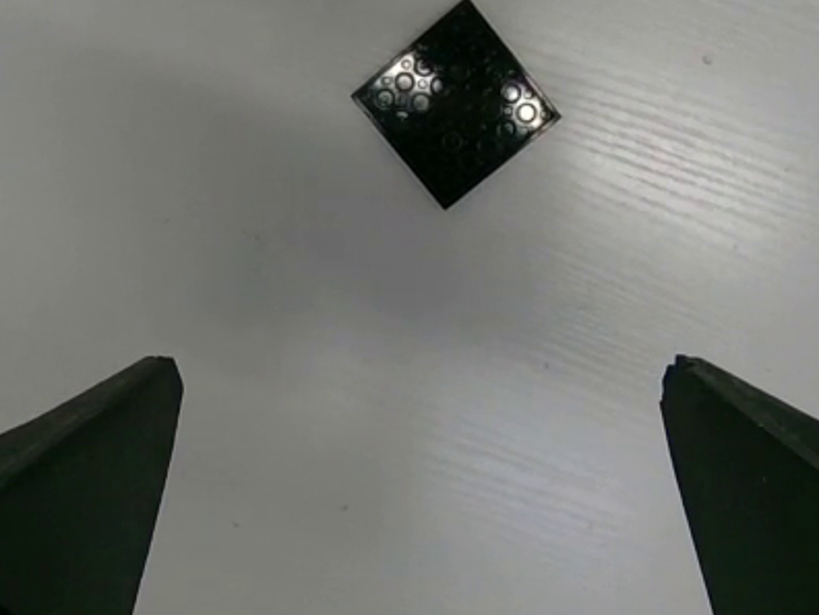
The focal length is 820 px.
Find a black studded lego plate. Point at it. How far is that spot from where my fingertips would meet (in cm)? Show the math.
Where the fingertips would meet: at (417, 375), depth ≈ 14.9 cm
Black studded lego plate: at (456, 102), depth ≈ 25.9 cm
Forward = object depth − fingertip depth = 25.9 − 14.9 = 11.0 cm
Right of the fingertips ≈ 1.0 cm
Down from the fingertips ≈ -7.0 cm
Distance = √(forward² + right² + down²) = √(11.0² + 1.0² + (-7.0)²) = 13.1 cm
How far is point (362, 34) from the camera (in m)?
0.26
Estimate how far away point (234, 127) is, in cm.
26.4
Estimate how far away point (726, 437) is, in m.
0.12
